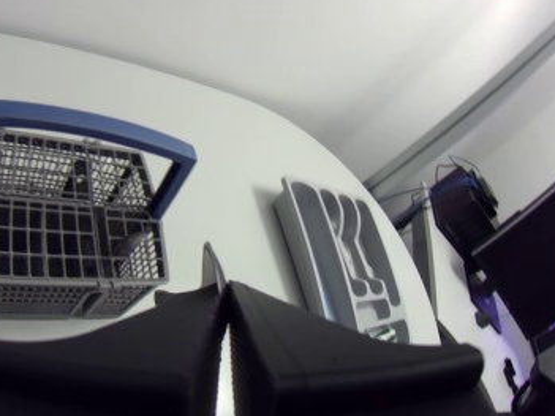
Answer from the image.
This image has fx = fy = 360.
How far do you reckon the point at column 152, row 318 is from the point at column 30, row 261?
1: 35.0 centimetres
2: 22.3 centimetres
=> 2
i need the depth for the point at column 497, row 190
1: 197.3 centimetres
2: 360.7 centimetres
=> 1
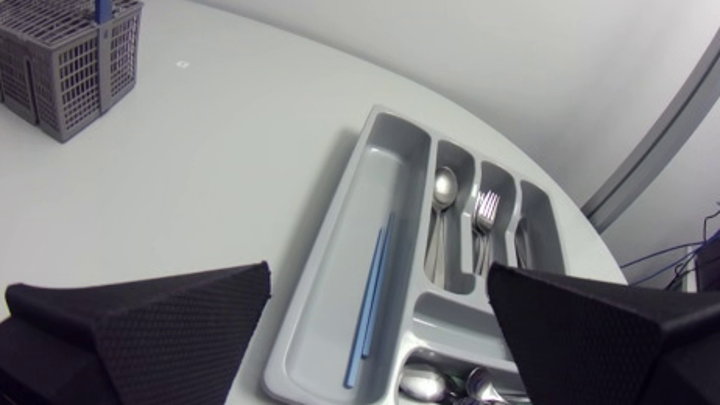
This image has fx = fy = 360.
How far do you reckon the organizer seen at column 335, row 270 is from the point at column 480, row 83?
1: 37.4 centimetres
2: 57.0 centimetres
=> 2
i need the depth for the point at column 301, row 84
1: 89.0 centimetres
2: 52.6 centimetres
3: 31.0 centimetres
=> 2
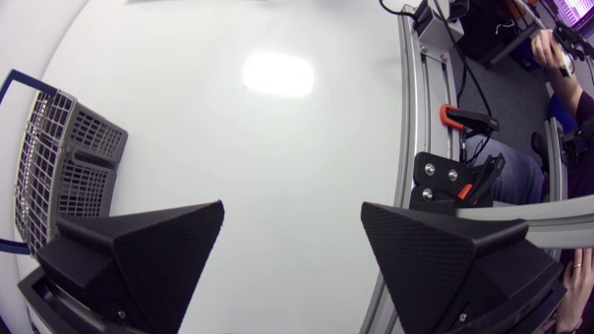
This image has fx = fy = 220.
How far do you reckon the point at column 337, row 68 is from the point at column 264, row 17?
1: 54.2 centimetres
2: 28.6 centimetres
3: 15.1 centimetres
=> 3
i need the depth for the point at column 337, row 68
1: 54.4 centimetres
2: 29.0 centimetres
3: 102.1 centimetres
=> 2
